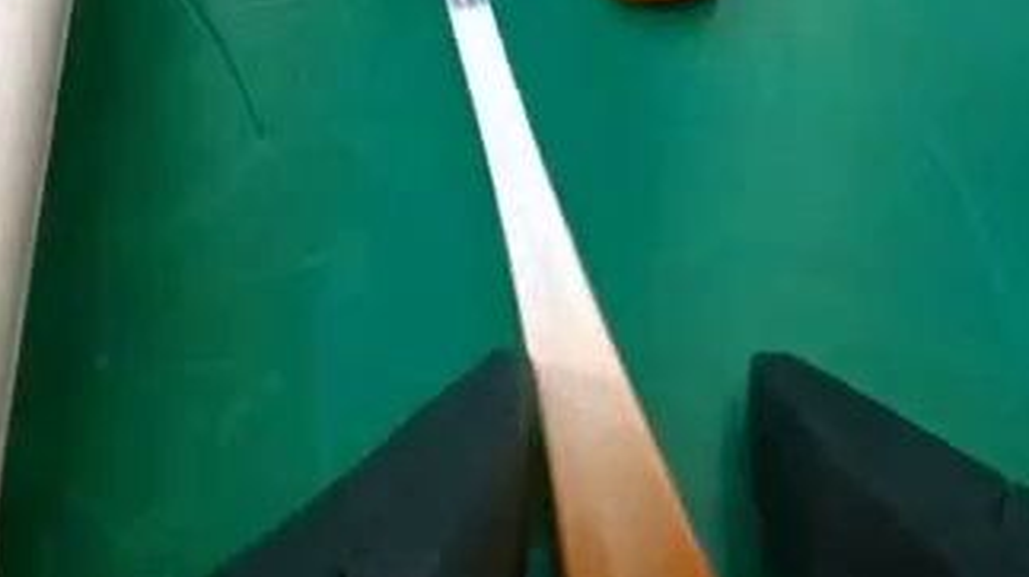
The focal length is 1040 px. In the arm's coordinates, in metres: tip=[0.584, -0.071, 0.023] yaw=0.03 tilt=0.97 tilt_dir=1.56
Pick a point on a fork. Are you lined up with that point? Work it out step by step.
Fork: at (482, 14)
Going straight down, the gripper lands at: (641, 410)
Offset right in the image ≈ -0.019 m
Offset up in the image ≈ 0.058 m
Image right, in the arm's axes = (cos(yaw), sin(yaw)) = (cos(0.03), sin(0.03)) = (1.000, 0.030)
Image up, in the arm's axes = (-sin(yaw), cos(yaw)) = (-0.030, 1.000)
Move = offset right * image right + offset up * image up = -0.019 * (1.000, 0.030) + 0.058 * (-0.030, 1.000) = (-0.021, 0.057) m
Goal = tip + move = (0.584, -0.071) + (-0.021, 0.057) = (0.563, -0.014) m
Length of the move = sqrt((-0.021)^2 + 0.057^2) = 0.061 m
Lined up (within 0.02 m)? 0.061 >= 0.02, so no
